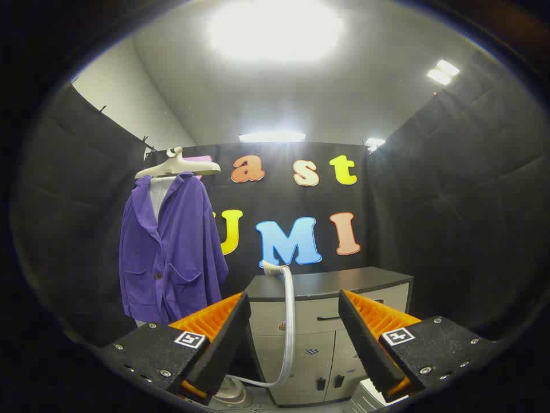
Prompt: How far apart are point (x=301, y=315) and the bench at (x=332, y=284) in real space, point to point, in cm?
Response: approximately 15.8 cm

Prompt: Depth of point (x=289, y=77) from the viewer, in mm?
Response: approximately 1765 mm

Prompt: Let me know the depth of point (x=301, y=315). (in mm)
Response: approximately 410 mm

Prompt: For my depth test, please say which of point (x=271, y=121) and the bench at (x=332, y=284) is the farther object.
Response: point (x=271, y=121)

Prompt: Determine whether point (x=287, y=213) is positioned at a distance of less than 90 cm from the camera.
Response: no

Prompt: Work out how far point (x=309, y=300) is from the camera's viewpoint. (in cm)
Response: approximately 41.8 cm

